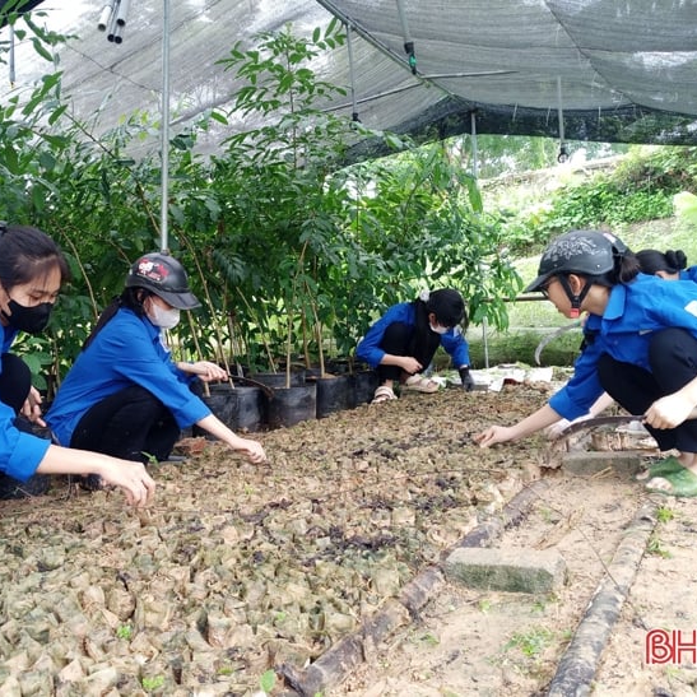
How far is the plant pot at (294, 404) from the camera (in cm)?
432.8
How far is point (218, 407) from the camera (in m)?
4.027
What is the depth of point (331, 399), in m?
4.754
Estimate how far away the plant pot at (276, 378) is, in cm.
456.2
